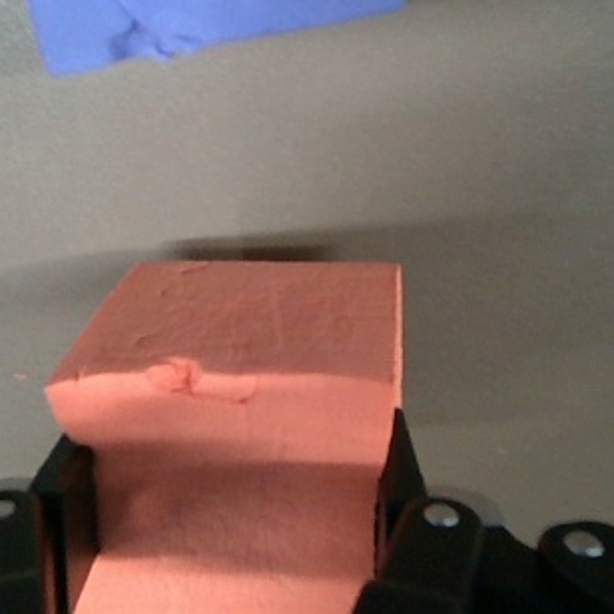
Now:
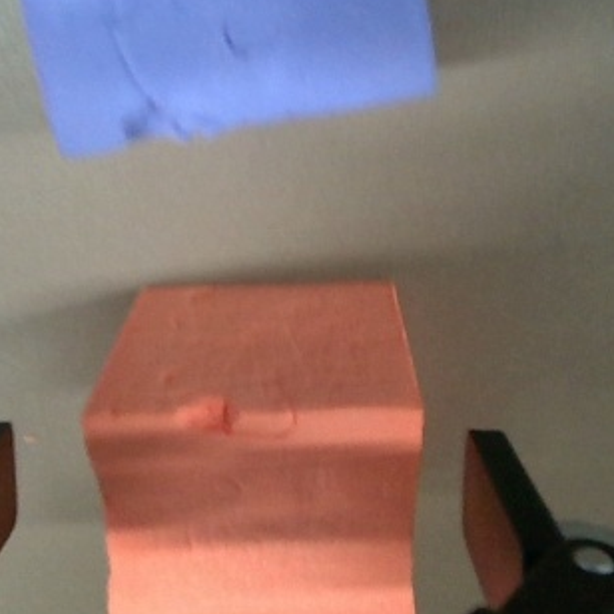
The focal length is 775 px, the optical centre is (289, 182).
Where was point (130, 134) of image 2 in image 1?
[115, 55]
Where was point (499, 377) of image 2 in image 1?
[472, 305]
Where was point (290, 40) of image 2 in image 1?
out of view
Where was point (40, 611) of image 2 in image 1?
hidden
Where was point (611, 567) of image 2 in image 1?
on the gripper
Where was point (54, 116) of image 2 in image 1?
[43, 37]
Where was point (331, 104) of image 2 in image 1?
[305, 23]
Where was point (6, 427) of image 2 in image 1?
on the gripper
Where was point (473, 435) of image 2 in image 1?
on the gripper
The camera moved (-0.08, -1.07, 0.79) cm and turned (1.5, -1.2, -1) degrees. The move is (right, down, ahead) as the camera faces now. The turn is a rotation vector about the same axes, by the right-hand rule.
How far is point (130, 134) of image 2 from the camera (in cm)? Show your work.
Match in image 1: (115, 55)
Lens distortion: small
With the camera's turn undone = (115, 55) rotated by (-1.5, 1.2, 1) degrees = (135, 73)
Disparity in y = 73 - 134 = -61 px
Pixels from centre = 73 - 182 = -109 px
Depth = (focal length * move down - pixels from centre * move ahead) / disparity = (775 * (-1.07) - (-109) * 0.79) / (-61) = (-829.25 - (-86.11)) / (-61) = -743.14 / (-61) = 12.2 cm
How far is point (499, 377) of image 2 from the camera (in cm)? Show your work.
Match in image 1: (472, 305)
Lens distortion: small
With the camera's turn undone = (472, 305) rotated by (-1.5, 1.2, 1) degrees = (488, 330)
Disparity in y = 330 - 377 = -47 px
Pixels from centre = 330 - 182 = 148 px
Depth = (focal length * move down - pixels from centre * move ahead) / disparity = (775 * (-1.07) - 148 * 0.79) / (-47) = (-829.25 - 116.92) / (-47) = -946.17 / (-47) = 20.1 cm
